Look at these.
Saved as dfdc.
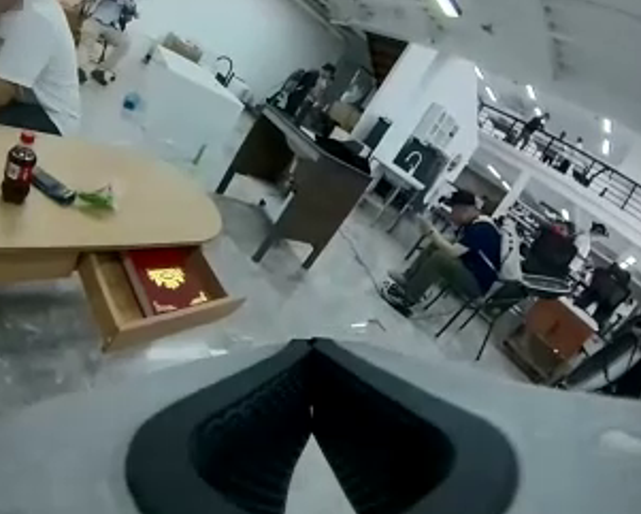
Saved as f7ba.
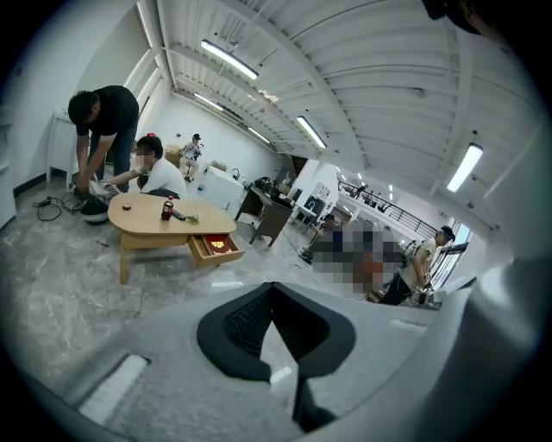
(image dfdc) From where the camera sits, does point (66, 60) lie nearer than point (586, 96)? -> Yes.
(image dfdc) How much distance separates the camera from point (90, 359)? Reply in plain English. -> Depth: 0.86m.
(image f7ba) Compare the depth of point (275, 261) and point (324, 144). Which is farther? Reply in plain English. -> That would be point (324, 144).
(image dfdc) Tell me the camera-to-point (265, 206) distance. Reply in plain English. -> Point (265, 206) sits about 2.58m away.
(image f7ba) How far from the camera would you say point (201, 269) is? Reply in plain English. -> Maybe 1.07m.
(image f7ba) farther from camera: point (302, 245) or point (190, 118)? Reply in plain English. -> Point (190, 118), it's more distant.
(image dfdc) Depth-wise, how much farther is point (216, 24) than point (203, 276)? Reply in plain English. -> By about 3.39m.
